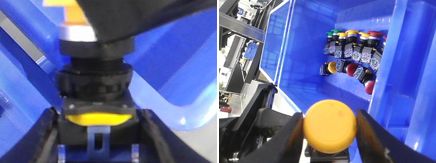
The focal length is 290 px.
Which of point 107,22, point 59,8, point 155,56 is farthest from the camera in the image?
point 155,56

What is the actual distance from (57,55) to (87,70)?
13.6 cm

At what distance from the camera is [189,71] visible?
1.120ft

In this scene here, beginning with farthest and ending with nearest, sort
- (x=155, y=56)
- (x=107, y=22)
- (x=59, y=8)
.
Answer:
1. (x=155, y=56)
2. (x=59, y=8)
3. (x=107, y=22)

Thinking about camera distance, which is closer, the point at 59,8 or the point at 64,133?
the point at 64,133

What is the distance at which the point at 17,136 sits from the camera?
315mm

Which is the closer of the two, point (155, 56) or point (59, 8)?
point (59, 8)

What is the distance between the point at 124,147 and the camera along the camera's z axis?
0.113m

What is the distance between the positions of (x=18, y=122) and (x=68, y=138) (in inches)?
8.80

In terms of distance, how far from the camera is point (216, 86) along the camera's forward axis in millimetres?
200

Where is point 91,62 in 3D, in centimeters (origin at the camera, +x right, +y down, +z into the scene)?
(-0.6, -0.7, 10.4)

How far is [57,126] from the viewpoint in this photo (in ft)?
0.354

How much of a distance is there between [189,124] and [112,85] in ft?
0.335

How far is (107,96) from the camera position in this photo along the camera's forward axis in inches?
4.16

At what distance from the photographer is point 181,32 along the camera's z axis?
16.41 inches

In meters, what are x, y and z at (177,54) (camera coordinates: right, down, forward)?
(0.095, -0.037, 0.404)

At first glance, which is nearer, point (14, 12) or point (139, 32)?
point (139, 32)

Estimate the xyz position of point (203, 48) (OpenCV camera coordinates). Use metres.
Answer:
(0.129, -0.045, 0.398)

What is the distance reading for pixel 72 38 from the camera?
101 millimetres

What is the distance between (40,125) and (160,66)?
307 millimetres

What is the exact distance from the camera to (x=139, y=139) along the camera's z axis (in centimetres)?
11.3
